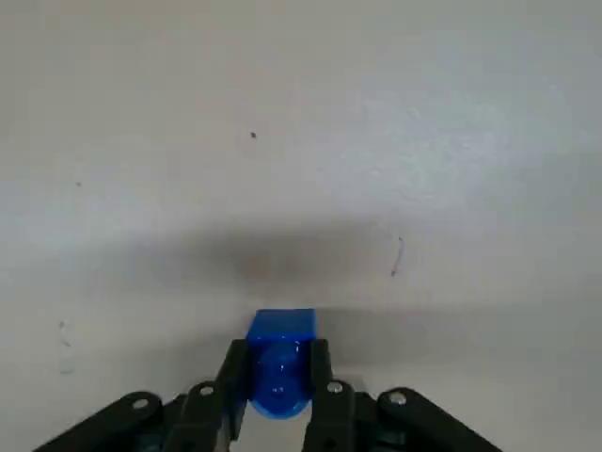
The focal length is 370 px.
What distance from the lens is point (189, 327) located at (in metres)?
0.200

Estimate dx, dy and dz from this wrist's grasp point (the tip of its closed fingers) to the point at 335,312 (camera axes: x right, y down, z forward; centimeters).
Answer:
(2.6, -1.0, 3.5)

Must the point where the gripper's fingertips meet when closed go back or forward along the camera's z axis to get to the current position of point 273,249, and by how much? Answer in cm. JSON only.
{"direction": "forward", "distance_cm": 3.7}

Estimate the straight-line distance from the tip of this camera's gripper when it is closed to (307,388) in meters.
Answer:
0.020

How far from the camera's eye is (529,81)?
6.86 inches

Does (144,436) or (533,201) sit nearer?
(144,436)

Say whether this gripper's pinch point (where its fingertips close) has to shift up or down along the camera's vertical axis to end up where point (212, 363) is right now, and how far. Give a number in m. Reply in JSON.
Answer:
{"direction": "down", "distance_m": 0.020}

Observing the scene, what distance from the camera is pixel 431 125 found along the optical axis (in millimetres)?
180

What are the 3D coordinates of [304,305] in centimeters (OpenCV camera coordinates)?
(0.1, 4.1, 19.3)

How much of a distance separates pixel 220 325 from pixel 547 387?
17.1 cm

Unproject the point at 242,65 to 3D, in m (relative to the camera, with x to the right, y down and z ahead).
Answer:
(-0.031, -0.084, 0.188)

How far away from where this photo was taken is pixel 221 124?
191mm

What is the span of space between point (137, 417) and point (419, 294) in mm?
138

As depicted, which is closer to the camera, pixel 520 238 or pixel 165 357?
pixel 520 238

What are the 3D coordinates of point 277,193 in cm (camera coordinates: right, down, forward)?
(-1.3, -1.8, 19.0)

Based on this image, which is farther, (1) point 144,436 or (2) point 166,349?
(2) point 166,349

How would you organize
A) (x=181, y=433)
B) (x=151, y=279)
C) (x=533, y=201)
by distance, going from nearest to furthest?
(x=181, y=433), (x=533, y=201), (x=151, y=279)

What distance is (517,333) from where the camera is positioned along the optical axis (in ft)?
0.596

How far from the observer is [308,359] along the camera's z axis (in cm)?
14.8

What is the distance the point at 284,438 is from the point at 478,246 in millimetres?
145

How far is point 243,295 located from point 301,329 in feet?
0.155

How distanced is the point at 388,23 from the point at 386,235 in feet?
0.347

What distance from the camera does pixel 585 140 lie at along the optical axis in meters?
0.173

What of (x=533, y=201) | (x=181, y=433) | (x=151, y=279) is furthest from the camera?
(x=151, y=279)

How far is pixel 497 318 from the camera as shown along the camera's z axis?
0.183 metres

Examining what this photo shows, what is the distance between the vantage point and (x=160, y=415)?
0.340ft

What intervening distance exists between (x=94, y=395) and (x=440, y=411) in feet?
0.650
